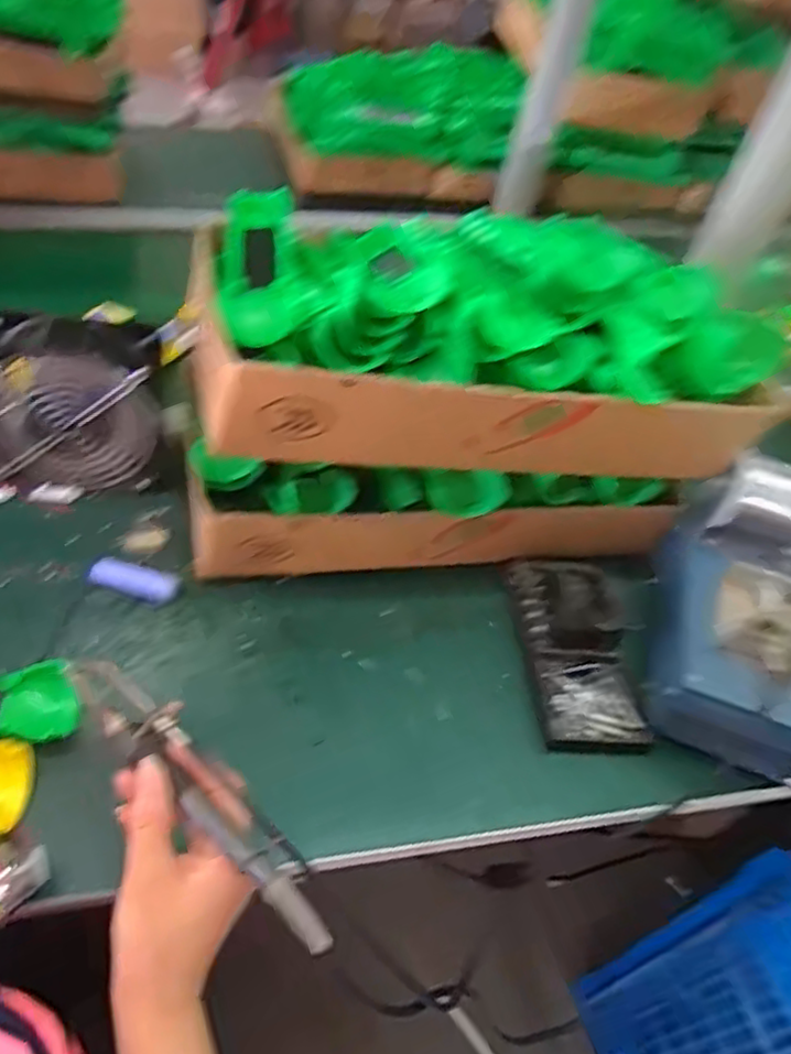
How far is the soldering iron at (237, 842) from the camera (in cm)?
37.1
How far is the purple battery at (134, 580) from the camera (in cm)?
56.8
